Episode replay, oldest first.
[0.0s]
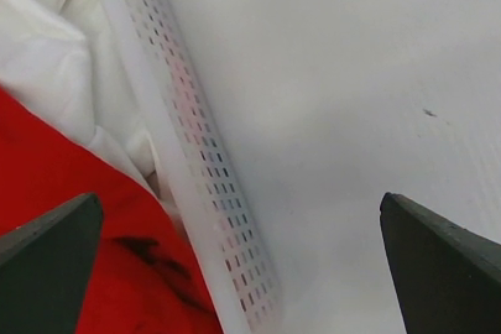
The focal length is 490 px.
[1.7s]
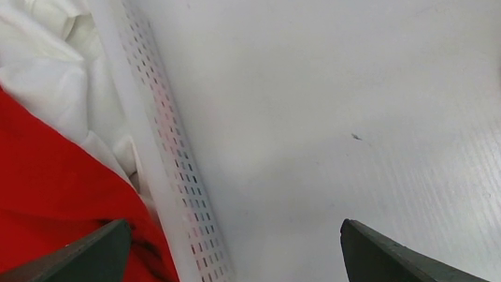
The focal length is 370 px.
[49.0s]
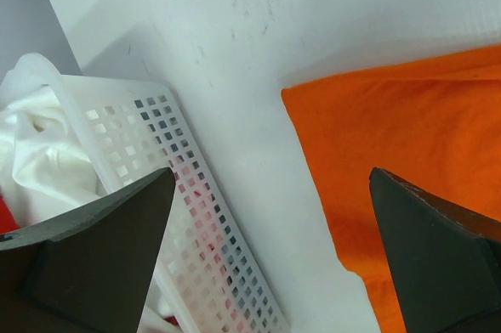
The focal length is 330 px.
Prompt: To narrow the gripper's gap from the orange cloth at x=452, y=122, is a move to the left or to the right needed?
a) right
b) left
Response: a

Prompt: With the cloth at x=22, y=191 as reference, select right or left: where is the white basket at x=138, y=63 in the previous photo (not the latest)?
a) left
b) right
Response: b

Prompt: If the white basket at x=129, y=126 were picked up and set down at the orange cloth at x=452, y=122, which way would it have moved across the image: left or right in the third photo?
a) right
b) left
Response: a

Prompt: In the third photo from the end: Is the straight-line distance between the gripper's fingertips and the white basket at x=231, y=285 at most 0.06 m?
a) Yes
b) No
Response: b

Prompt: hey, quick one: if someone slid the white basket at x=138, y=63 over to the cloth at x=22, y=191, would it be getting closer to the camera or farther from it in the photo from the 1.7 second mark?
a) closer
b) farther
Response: a

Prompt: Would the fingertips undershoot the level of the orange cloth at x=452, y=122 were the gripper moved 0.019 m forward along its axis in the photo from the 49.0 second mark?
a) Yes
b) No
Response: a

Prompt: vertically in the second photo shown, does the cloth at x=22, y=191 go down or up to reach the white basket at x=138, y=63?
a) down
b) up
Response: b

